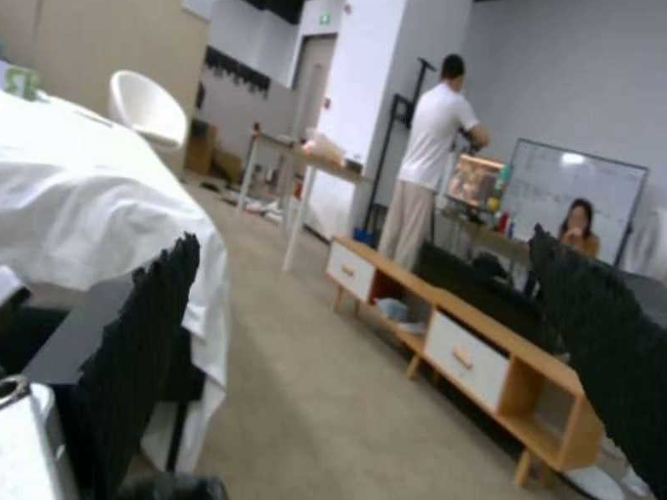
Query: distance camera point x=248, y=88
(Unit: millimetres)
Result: Its depth is about 6456 millimetres.
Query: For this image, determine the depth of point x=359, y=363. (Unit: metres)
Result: Somewhere near 2.183 metres.
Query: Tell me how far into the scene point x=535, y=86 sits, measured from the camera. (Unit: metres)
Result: The depth is 5.124 metres.
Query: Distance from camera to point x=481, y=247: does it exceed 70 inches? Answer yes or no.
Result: yes
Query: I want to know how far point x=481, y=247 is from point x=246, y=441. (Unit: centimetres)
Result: I'd say 287.8 centimetres.
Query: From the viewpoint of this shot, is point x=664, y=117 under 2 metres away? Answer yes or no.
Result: no
